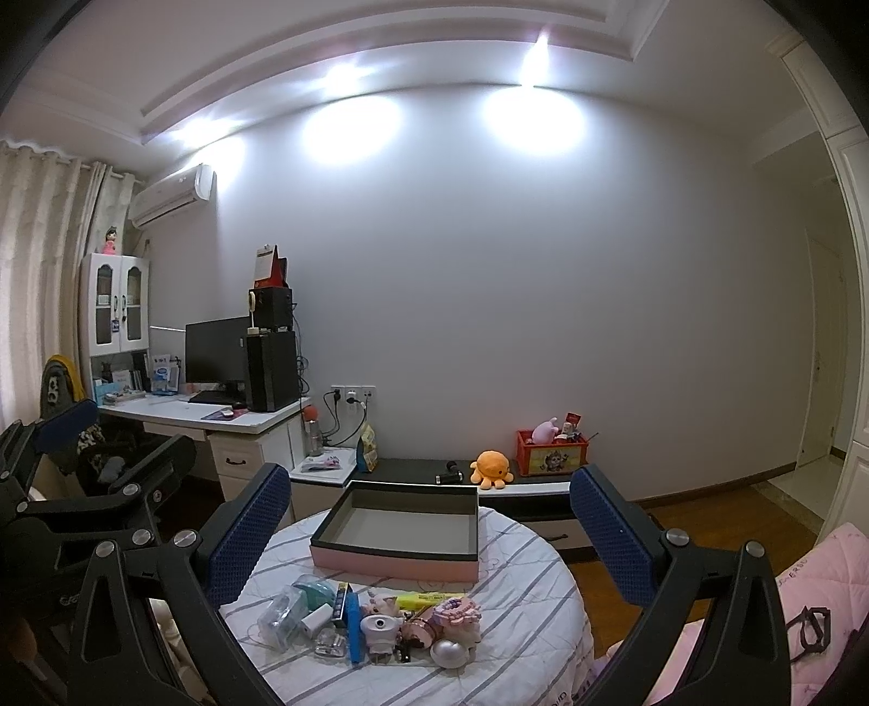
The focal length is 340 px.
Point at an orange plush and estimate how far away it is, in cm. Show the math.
Location: (490, 466)
Edge pixels: (473, 470), (509, 470)
Size in the image = 509 - 473 = 36 px
Real size ≈ 15.7 cm
Depth = focal length · real size / size in the image = 340 · 15.7 / 36 = 148.3 cm
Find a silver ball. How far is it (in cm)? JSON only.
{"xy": [451, 655], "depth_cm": 27.9}
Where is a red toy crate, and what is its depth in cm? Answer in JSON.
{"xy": [538, 459], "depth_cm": 141.7}
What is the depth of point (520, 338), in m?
1.562
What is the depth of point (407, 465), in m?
1.611
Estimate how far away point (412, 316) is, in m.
1.605
